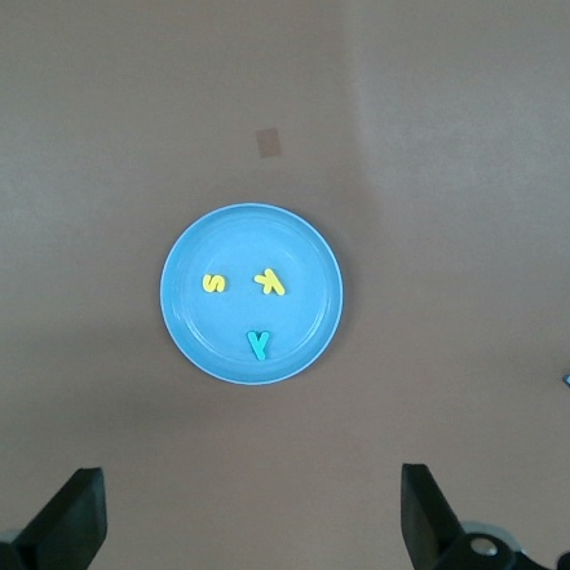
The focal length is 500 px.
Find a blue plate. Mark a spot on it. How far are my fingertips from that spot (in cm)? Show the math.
Where the fingertips would meet: pixel (255, 475), depth ≈ 16.4 cm
Blue plate: pixel (250, 273), depth ≈ 55.7 cm
Forward = object depth − fingertip depth = 55.7 − 16.4 = 39.3 cm
Right of the fingertips ≈ -3.1 cm
Down from the fingertips ≈ -7.6 cm
Distance = √(forward² + right² + down²) = √(39.3² + (-3.1)² + (-7.6)²) = 40.1 cm
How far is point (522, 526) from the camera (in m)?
0.590
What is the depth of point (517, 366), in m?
0.569
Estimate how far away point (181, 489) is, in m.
0.592
